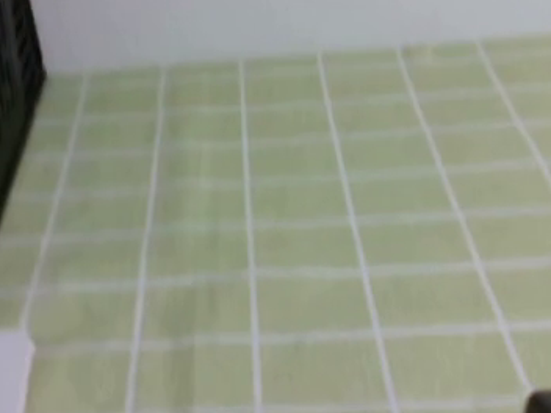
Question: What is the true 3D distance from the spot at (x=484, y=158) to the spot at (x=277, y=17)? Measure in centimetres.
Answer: About 17.5 centimetres.

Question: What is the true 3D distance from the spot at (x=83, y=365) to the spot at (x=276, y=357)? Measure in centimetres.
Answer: About 7.7 centimetres.

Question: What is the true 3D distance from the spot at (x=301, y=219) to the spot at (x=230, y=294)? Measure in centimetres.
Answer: About 6.6 centimetres.

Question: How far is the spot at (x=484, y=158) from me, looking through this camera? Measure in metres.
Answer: 0.506 metres, roughly.

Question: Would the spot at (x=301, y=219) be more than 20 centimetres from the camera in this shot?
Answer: Yes.

